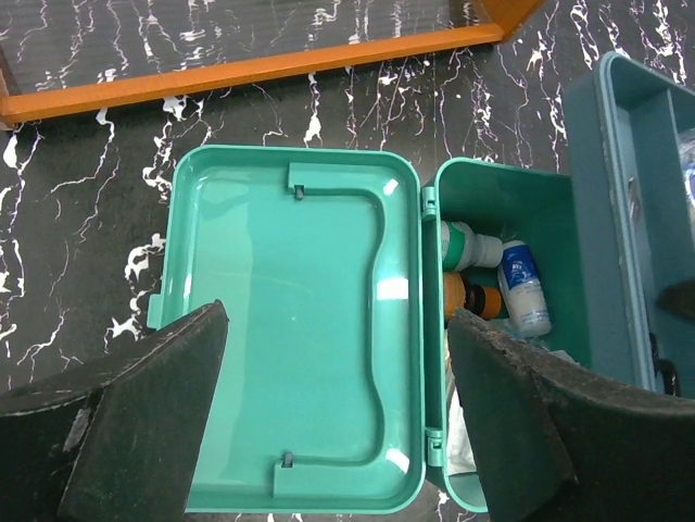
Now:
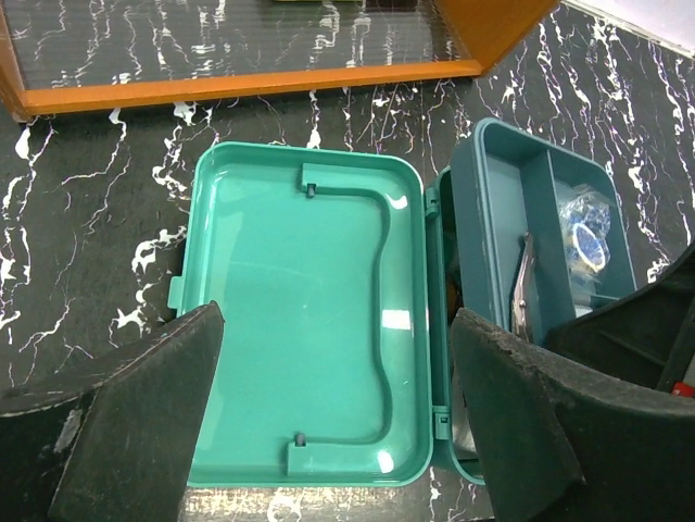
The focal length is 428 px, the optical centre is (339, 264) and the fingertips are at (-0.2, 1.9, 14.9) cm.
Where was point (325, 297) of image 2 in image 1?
[314, 308]
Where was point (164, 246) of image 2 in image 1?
[157, 251]
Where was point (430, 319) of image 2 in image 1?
[425, 330]
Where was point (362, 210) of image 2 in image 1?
[354, 212]
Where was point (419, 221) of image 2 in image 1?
[415, 223]
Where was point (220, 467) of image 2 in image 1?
[206, 486]
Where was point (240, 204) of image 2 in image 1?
[224, 211]
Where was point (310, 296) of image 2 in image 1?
[298, 307]
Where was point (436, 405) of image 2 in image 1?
[429, 427]
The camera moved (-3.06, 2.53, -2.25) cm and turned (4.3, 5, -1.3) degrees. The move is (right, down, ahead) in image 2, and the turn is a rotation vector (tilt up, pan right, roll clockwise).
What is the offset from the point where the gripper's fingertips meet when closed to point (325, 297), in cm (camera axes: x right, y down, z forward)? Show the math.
In image 1: (314, 308)
Lens distortion: small
With the camera's turn undone = (314, 308) rotated by (-4.3, -5, 1.3) degrees = (274, 340)
Shift in x = 274 − 325 = -51 px
Pixels from centre = 274 − 339 = -65 px
Depth = (focal length × move right − pixels from centre × move ahead) ÷ shift = (428 × (-3.06) − (-65) × (-2.25)) ÷ (-51) = (-1309.68 − 146.25) ÷ (-51) = -1455.93 ÷ (-51) = 28.5 cm
Right of the camera = (x − centre x) × depth ÷ focal length = (325 − 339) × 28.5 ÷ 428 = -0.9 cm
Down from the camera = (y − centre y) × depth ÷ focal length = (297 − 264) × 28.5 ÷ 428 = 2.2 cm
From the fingertips = (right, down, depth) − fingertips = (-0.9, 2.2, 28.5) − (-0.2, 1.9, 14.9) = (-0.7, 0.3, 13.6) cm
Between the fingers? no
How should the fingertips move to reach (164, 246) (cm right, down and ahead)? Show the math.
In image 1: (157, 251)
Lens distortion: small
With the camera's turn undone = (157, 251) rotated by (-4.3, -5, 1.3) degrees = (111, 279)
Shift in x = 111 − 164 = -53 px
Pixels from centre = 111 − 339 = -228 px
Depth = (focal length × move right − pixels from centre × move ahead) ÷ shift = (428 × (-3.06) − (-228) × (-2.25)) ÷ (-53) = (-1309.68 − 513) ÷ (-53) = -1822.68 ÷ (-53) = 34.4 cm
Right of the camera ≈ -14.2 cm
Down from the camera ≈ -1.4 cm
From the fingertips = (right, down, depth) − fingertips = (-14.2, -1.4, 34.4) − (-0.2, 1.9, 14.9) = (-14.0, -3.3, 19.5) cm
Between the fingers? no
